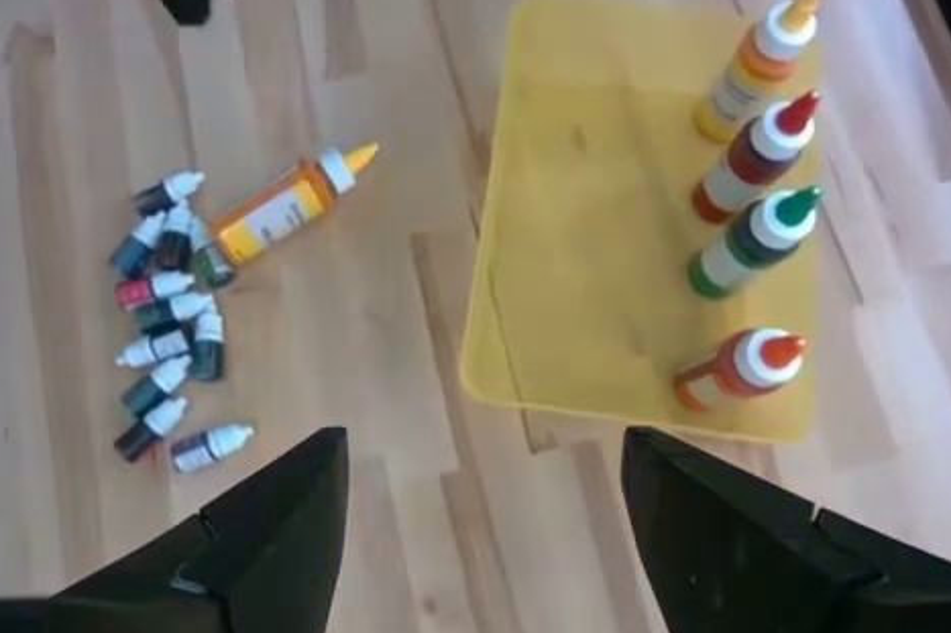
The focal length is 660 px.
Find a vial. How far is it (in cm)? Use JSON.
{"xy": [147, 432], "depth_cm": 39.7}
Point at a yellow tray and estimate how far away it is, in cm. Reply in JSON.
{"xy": [591, 320], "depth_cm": 42.2}
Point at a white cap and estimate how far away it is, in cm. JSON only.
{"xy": [332, 163], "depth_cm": 41.9}
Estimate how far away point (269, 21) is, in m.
0.475
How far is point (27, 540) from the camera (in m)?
0.399
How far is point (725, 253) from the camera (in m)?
0.376
